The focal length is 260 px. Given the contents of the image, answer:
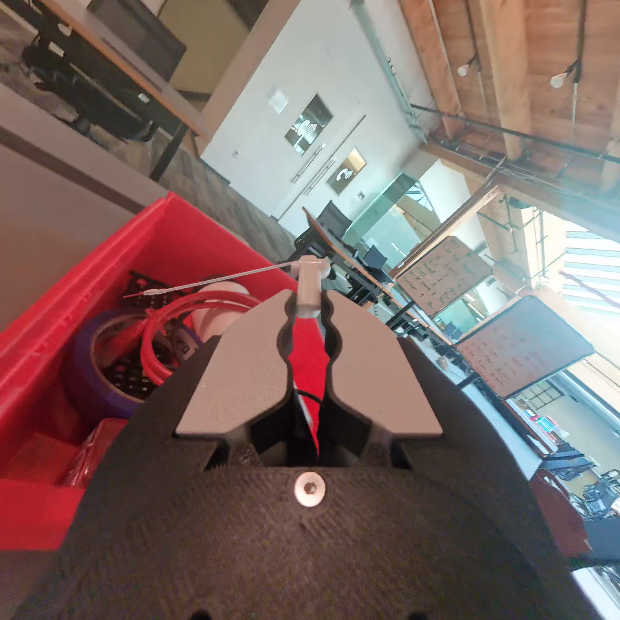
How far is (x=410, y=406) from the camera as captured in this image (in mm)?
70

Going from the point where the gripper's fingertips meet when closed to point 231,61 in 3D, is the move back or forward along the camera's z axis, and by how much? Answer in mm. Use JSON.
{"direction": "forward", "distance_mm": 4333}

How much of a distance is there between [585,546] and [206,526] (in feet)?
5.82

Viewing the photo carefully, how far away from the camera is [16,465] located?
0.435ft

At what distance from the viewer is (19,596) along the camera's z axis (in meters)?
0.12

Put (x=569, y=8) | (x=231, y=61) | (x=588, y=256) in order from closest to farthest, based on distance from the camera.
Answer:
(x=569, y=8), (x=231, y=61), (x=588, y=256)

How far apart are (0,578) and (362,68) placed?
5.50 metres

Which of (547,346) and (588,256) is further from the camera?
(588,256)

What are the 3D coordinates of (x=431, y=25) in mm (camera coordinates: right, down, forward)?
(1590, -3704, 3393)

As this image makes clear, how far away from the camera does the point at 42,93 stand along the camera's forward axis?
201.9cm

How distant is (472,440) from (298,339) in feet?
0.91

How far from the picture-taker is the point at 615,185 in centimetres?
295.1

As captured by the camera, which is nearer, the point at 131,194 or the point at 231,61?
the point at 131,194

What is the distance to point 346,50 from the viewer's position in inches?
148.18

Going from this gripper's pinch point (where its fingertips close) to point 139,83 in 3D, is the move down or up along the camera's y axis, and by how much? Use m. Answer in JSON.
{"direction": "up", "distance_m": 1.008}

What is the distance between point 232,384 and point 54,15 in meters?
1.96

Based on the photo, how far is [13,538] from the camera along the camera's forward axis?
101mm

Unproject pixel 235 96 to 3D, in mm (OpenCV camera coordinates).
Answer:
(-1086, -3104, 3780)

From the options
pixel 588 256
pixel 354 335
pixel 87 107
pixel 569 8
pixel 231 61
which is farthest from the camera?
pixel 588 256

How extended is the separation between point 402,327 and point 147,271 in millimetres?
4395

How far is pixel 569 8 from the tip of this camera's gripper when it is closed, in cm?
402.3

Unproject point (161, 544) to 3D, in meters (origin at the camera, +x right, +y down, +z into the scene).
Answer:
(-0.024, 0.039, 0.043)

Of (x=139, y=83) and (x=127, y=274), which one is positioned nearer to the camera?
(x=127, y=274)

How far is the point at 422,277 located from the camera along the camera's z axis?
1199mm

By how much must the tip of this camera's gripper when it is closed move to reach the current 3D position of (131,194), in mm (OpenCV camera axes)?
(-302, -187, 295)

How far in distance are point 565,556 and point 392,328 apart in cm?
326.1

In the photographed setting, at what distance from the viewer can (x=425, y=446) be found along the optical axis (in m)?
0.06
